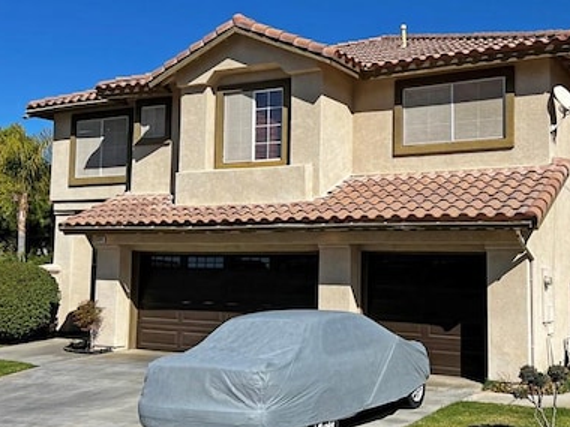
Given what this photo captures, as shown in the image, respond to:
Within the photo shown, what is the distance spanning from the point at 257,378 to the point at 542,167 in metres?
7.63

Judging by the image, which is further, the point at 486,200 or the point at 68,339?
the point at 68,339

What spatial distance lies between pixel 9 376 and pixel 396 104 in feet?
29.5

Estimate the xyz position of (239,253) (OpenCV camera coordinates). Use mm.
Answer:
(-939, 840, 15222)

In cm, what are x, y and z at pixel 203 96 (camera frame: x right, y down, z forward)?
(-172, -249, 1554)

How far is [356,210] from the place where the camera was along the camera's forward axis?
12.9m

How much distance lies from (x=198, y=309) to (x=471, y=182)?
21.4 feet

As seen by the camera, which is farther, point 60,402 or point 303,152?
point 303,152

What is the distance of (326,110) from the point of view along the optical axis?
46.3 feet

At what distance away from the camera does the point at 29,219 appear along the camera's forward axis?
109 ft

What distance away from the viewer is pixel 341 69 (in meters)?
14.0

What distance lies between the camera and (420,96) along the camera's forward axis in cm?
1415

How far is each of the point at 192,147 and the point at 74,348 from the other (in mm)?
5274

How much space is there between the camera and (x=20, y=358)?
1572 centimetres

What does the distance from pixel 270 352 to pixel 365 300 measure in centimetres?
590

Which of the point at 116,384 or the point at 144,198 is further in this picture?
the point at 144,198

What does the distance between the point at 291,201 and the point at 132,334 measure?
17.0ft

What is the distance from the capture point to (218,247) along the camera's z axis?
1536cm

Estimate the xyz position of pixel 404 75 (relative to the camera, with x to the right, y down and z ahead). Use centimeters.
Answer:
(237, -274, 1416)

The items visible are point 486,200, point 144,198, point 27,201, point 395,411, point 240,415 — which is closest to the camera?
point 240,415

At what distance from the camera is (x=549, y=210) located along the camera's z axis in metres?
12.6

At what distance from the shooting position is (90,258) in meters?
19.3

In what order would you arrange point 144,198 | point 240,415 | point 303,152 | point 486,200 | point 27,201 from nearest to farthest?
1. point 240,415
2. point 486,200
3. point 303,152
4. point 144,198
5. point 27,201
